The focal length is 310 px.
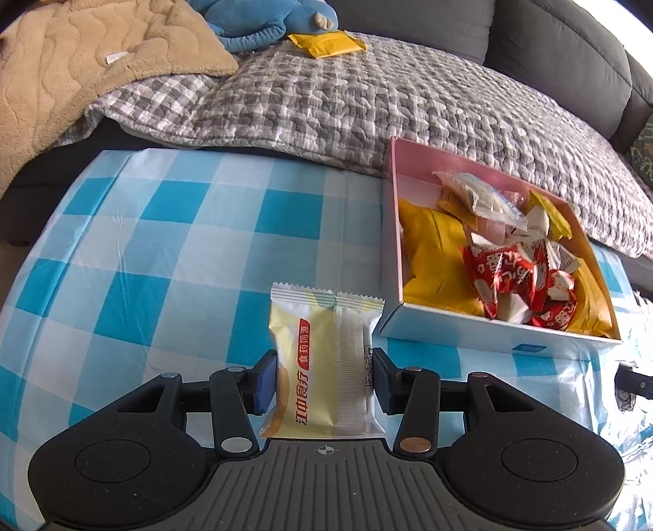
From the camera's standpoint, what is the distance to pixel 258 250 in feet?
0.789

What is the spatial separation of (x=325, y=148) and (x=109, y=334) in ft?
0.876

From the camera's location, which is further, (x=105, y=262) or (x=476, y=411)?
(x=105, y=262)

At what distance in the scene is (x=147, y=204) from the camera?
24.8 cm

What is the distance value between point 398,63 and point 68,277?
57.5 centimetres

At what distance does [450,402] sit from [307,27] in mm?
599

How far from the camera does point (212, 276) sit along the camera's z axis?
0.728ft

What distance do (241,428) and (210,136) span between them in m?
0.315

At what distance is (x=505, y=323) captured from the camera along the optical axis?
0.578 feet

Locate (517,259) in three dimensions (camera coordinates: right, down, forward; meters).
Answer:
(0.124, -0.016, 0.172)

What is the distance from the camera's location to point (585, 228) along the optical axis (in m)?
0.323

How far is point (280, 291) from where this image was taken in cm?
15.6

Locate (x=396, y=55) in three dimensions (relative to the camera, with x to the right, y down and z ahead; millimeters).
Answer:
(133, -438, 457)

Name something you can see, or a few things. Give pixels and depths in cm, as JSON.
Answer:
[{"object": "pale yellow biscuit packet", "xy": [322, 358], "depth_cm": 14.2}]

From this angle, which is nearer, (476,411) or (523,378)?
(476,411)

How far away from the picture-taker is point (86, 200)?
9.42 inches

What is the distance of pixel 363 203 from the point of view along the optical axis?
28.7cm

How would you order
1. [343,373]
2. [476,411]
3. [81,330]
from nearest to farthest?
[476,411] < [343,373] < [81,330]
